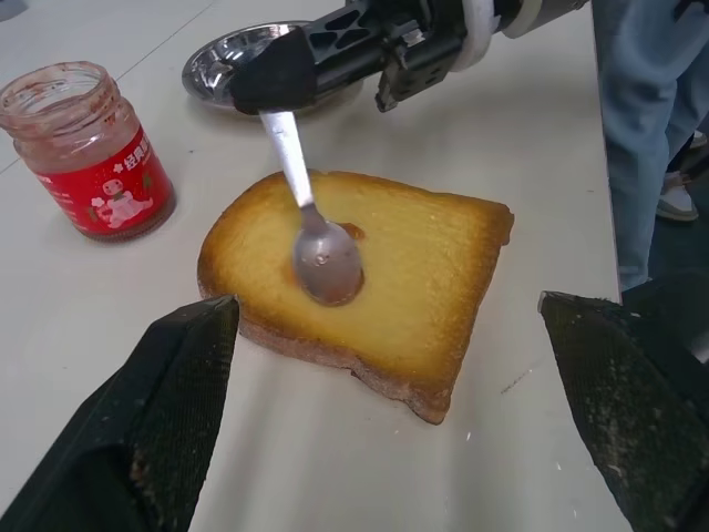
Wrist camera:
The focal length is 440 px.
Which object lies further away from the lens, the point at 186,412 or the point at 524,430?
A: the point at 186,412
B: the point at 524,430
B: the point at 524,430
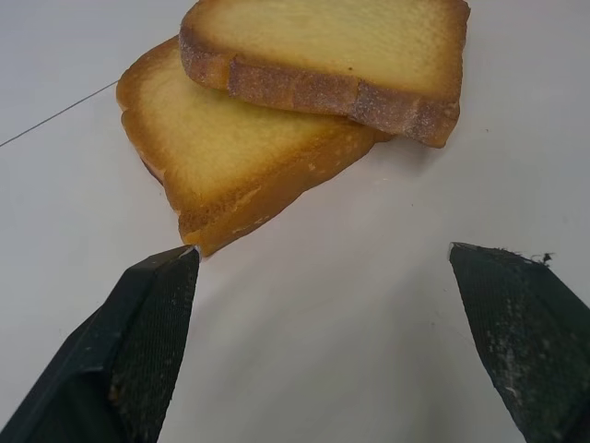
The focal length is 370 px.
Which object lies further away from the lens, the point at 359,294 or the point at 158,371?
A: the point at 359,294
B: the point at 158,371
A: the point at 359,294
